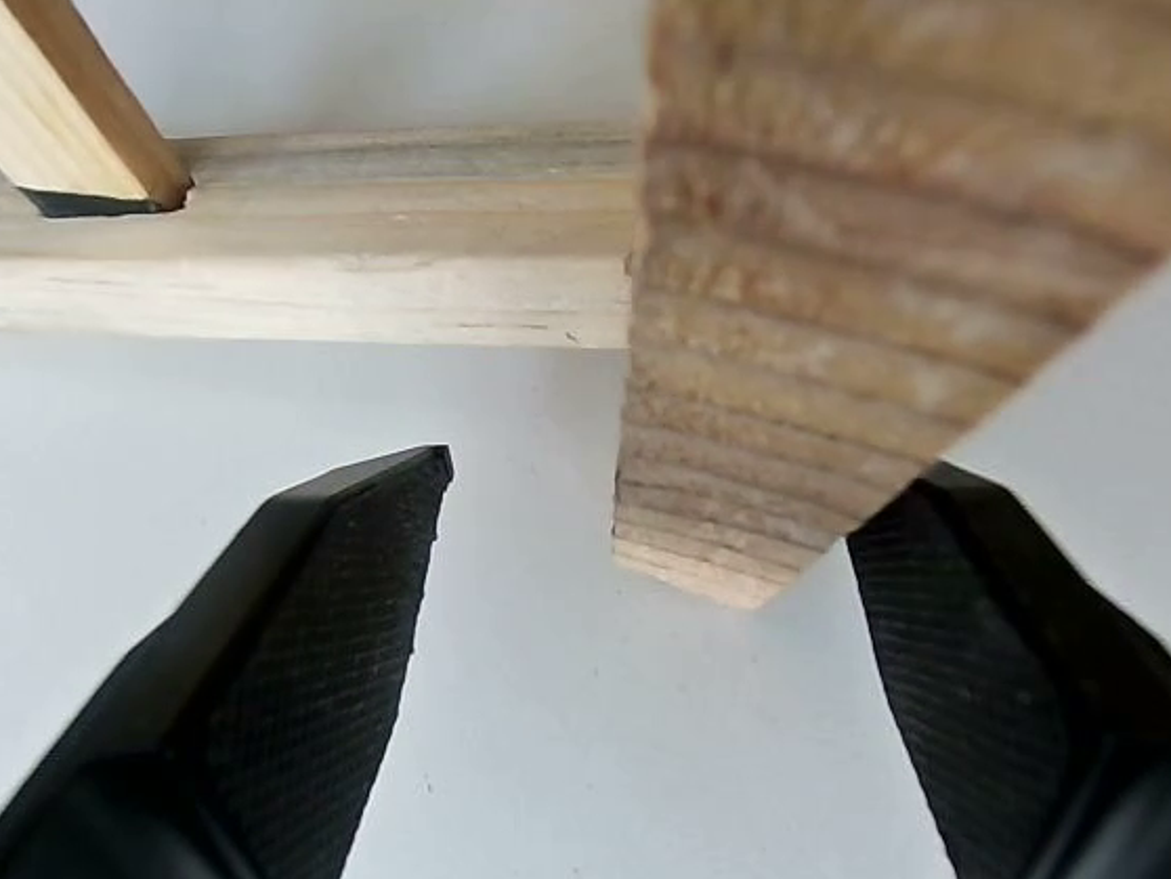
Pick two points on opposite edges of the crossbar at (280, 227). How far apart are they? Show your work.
Physical size ≈ 3.9 cm
Opposite edges: (280, 137), (280, 338)
Size in the image = 338 − 137 = 201 px
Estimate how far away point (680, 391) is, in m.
0.063
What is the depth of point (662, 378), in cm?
6.2
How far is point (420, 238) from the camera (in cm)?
10.1
